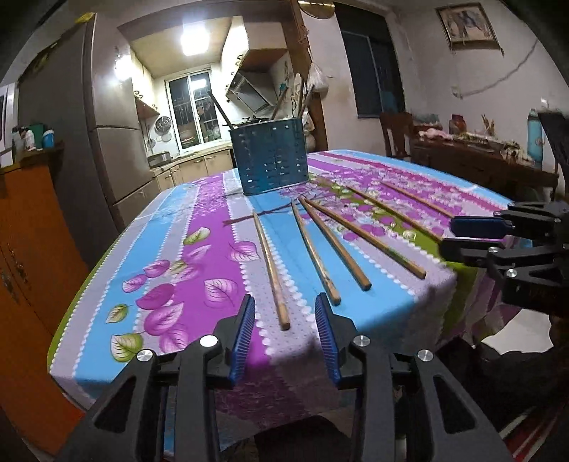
1. How far away does pixel (365,150) sit from the point where this was shot? Use cm. No need to be exact. Format: JSON
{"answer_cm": 176}
2. Given pixel (181,303) and pixel (191,192), return the one farther from the camera. Format: JSON
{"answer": "pixel (191,192)"}
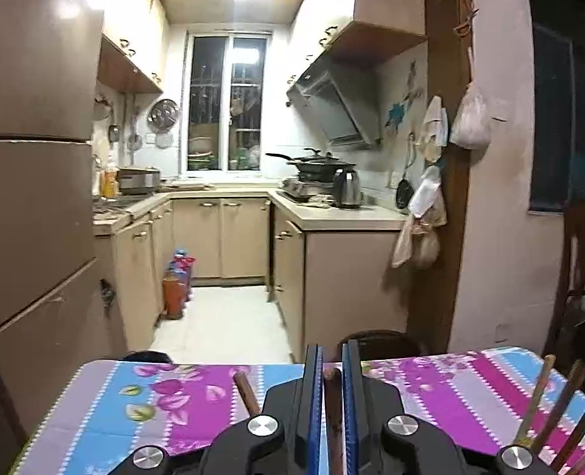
3. How far away does pixel (170,332) sit from the point where this was shot? Use cm. No need to be exact. Format: JSON
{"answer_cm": 221}
4. Given pixel (177,61) and pixel (141,202), return the one farther from the camera. Format: JSON
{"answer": "pixel (177,61)"}
